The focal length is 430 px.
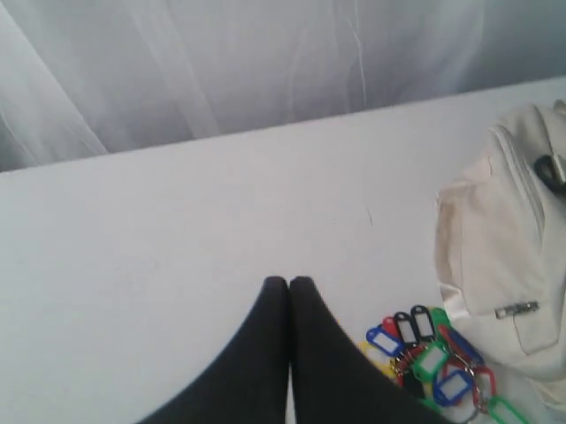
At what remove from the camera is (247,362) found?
0.08m

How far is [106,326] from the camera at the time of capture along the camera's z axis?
23.39 inches

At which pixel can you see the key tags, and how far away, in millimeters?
(434, 362), 478 millimeters

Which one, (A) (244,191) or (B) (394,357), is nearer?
(B) (394,357)

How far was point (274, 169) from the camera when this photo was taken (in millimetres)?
765

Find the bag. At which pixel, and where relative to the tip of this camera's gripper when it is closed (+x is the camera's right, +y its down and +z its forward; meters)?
[513,238], offset (0.257, 0.020, 0.371)

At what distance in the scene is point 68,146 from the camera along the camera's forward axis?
933 millimetres

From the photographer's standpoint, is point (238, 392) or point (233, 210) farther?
point (233, 210)

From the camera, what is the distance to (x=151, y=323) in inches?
23.08

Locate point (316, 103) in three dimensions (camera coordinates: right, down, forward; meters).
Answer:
(0.073, -0.186, 0.910)

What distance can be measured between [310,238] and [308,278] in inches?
3.00

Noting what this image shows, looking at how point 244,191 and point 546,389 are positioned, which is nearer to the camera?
point 546,389

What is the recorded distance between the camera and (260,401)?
0.06 meters

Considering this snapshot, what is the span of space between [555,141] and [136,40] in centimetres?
65.7

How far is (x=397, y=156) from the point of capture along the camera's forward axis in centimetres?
73.3

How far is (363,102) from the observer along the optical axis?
36.03 inches

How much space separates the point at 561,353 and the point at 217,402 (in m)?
0.43

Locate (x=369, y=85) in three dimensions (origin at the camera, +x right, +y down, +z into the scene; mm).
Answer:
(178, -218, 886)

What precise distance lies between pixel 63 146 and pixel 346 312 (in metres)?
0.71
